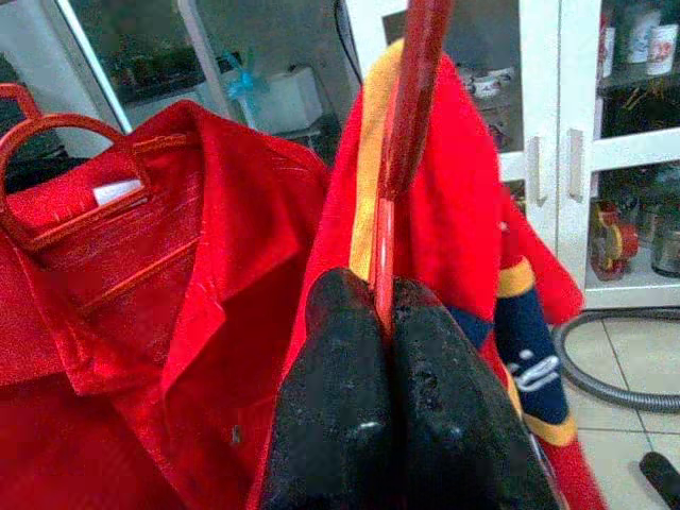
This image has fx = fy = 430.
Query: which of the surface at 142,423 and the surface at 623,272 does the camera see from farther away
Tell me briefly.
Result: That's the surface at 623,272.
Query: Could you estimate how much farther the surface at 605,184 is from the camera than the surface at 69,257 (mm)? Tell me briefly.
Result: By about 552 mm.
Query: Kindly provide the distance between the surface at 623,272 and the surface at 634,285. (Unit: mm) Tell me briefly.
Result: 33 mm
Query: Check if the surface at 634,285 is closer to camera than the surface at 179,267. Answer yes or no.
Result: No
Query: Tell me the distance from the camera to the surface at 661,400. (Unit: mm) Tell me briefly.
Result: Close to 806 mm.
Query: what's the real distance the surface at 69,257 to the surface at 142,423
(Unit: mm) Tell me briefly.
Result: I get 110 mm.
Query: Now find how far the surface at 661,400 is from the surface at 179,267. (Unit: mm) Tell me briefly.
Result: About 924 mm, straight-line.
